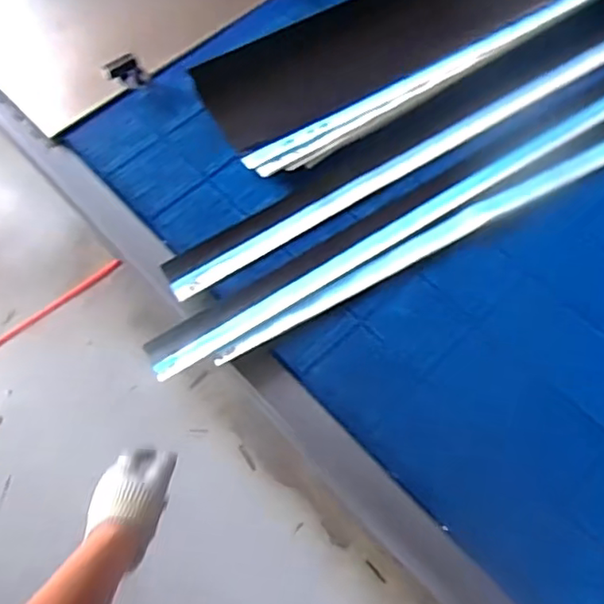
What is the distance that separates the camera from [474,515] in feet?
2.10

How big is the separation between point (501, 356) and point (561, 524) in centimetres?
19.3

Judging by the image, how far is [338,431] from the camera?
68.2 cm

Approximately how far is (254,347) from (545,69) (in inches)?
23.83

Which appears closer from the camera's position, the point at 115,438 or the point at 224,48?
the point at 224,48

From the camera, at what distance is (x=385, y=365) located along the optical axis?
0.70 m

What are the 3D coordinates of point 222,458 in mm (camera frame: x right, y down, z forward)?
(-174, 346, 1351)

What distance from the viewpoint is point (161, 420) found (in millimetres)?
1388

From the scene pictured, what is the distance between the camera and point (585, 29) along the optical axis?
89.2cm

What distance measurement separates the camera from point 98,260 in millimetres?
1598

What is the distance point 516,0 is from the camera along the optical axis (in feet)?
3.65

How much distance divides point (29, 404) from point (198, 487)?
1.363 feet

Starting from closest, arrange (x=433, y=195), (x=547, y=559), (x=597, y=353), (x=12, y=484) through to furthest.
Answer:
(x=547, y=559) < (x=597, y=353) < (x=433, y=195) < (x=12, y=484)

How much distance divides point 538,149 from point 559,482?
43.7 cm

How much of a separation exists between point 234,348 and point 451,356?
0.25 metres

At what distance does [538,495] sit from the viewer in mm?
638

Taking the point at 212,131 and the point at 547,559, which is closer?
the point at 547,559

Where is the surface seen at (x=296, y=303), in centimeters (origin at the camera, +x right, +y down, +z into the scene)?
(-0.6, 0.2, 74.3)

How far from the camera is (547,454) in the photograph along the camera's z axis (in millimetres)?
649

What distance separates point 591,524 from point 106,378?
1.08 metres

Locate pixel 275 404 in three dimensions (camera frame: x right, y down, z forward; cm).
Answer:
(-3.0, 11.9, 71.0)

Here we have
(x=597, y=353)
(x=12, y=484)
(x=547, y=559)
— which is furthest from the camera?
(x=12, y=484)
